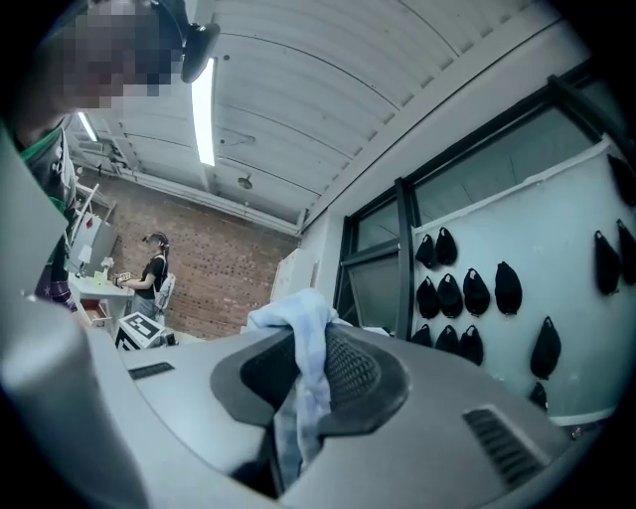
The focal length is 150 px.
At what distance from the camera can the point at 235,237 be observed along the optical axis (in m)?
2.513

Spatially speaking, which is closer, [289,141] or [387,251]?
[387,251]

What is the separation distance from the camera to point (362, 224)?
207.8 cm

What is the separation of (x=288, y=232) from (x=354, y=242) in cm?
130.7

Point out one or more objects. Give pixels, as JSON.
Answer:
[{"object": "cloth", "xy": [303, 329]}, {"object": "person", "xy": [154, 273]}]

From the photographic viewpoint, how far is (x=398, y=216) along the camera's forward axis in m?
1.216

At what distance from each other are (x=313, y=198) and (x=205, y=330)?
110.13 inches

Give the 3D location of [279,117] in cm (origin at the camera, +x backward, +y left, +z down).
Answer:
(-123.2, 36.8, -133.7)

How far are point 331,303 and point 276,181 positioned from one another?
1.905 metres

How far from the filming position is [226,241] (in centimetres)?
242.6

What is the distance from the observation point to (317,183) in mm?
2066

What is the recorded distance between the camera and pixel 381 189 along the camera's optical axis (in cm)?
155.0

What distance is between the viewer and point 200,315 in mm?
1948

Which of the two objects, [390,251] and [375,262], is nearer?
[390,251]

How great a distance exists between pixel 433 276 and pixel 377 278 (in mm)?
640

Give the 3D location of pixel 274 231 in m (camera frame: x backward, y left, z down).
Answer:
(-2.871, 0.800, -0.337)

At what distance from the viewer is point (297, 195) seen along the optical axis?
7.844 ft

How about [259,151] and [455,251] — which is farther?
[259,151]
